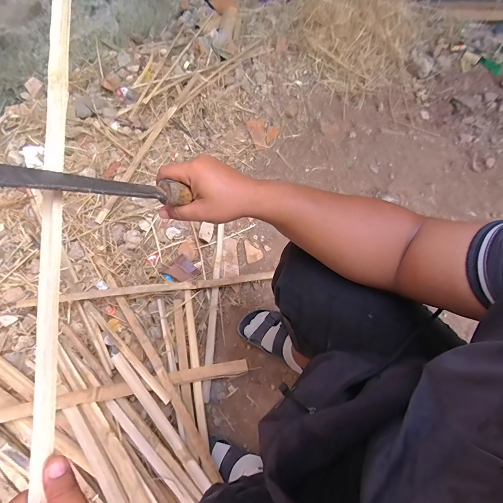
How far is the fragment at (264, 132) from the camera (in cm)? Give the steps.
Edge pixels: (252, 118), (265, 148)
Actual size: about 12.9 cm
Apparent size = sqrt((265 - 252)^2 + (148 - 118)^2) = 33 px
Focal length: about 290 px
Depth = focal length * actual size / apparent size = 290 * 12.9 / 33 = 113.4 cm
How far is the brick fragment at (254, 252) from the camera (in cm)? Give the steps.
Edge pixels: (248, 241), (248, 264)
Actual size: about 7.3 cm
Apparent size = 264 - 241 = 23 px
Depth = focal length * actual size / apparent size = 290 * 7.3 / 23 = 92.0 cm
